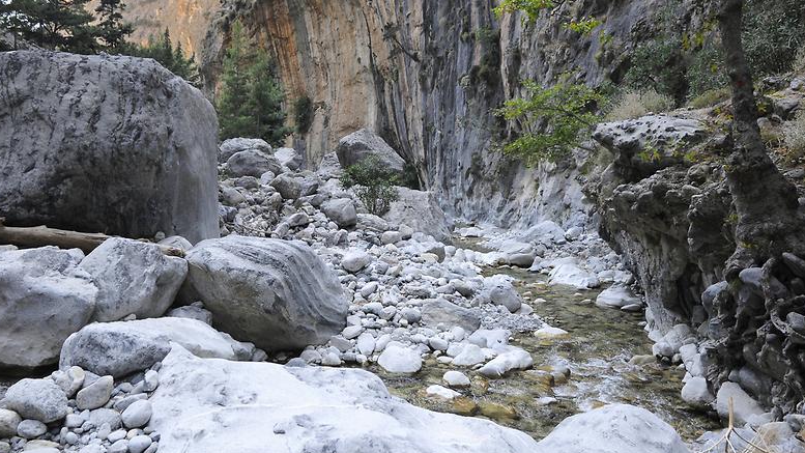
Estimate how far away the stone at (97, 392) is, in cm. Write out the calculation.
Opposite edges: (76, 405), (113, 380)
Physical span ≈ 25.2 cm
Apparent span = √((113 - 76)² + (405 - 380)²) = 45 px
Focal length ≈ 500 px
Depth = focal length × physical span / apparent span = 500 × 25.2 / 45 = 280.0 cm
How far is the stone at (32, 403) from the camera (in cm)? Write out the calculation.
Opposite edges: (4, 395), (69, 409)
Physical span ≈ 35.2 cm
Apparent span = √((69 - 4)² + (409 - 395)²) = 66 px
Depth = focal length × physical span / apparent span = 500 × 35.2 / 66 = 266.7 cm
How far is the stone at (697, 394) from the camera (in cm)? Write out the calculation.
Opposite edges: (680, 395), (713, 395)
Physical span ≈ 28.4 cm
Apparent span = 713 - 680 = 33 px
Depth = focal length × physical span / apparent span = 500 × 28.4 / 33 = 430.3 cm
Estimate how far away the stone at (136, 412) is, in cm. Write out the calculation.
Opposite edges: (121, 414), (151, 414)
Physical span ≈ 16.4 cm
Apparent span = 151 - 121 = 30 px
Depth = focal length × physical span / apparent span = 500 × 16.4 / 30 = 273.3 cm
